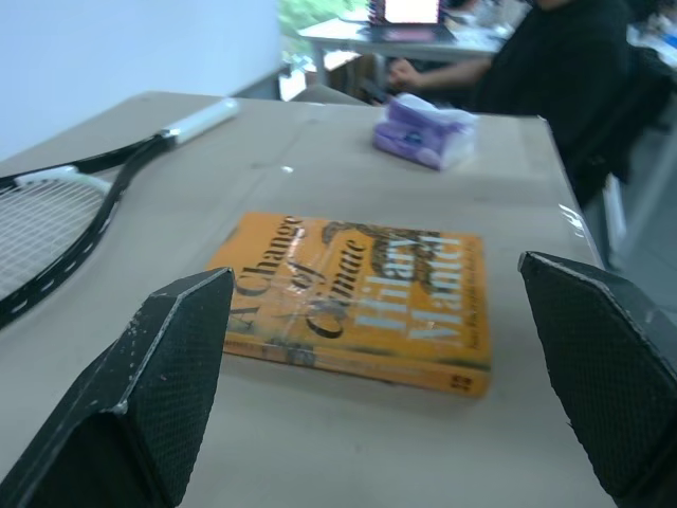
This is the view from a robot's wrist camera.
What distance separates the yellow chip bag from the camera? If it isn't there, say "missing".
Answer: missing
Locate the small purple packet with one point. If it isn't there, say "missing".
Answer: (425, 130)
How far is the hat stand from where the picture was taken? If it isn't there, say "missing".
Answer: missing
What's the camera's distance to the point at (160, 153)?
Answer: 57.9 centimeters
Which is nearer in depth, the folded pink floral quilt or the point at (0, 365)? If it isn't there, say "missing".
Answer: missing
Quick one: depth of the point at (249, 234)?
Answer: 39.1 centimeters
